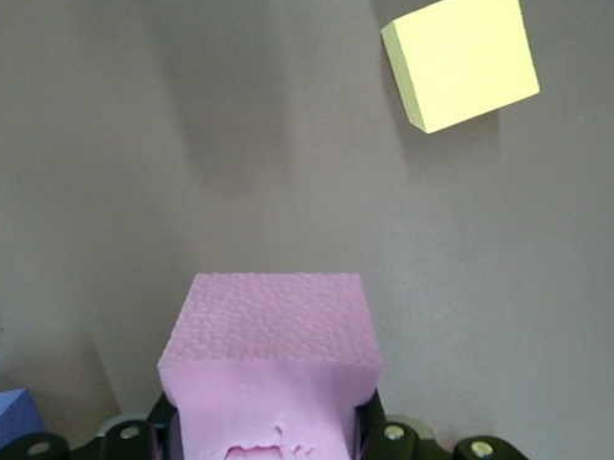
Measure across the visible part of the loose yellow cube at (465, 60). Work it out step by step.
Physical size ~ 6.0 cm
Endpoints: (443, 0), (484, 112)
Size in the image = sqrt((484 - 443)**2 + (112 - 0)**2) = 119 px
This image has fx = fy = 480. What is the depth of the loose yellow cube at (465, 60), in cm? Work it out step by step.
Depth = focal length * physical size / size in the image = 480 * 6.0 / 119 = 24.2 cm
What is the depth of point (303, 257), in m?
0.34
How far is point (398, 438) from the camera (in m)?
0.11
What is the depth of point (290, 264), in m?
0.35
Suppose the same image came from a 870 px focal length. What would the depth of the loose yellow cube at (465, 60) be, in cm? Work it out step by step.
Depth = focal length * physical size / size in the image = 870 * 6.0 / 119 = 43.9 cm
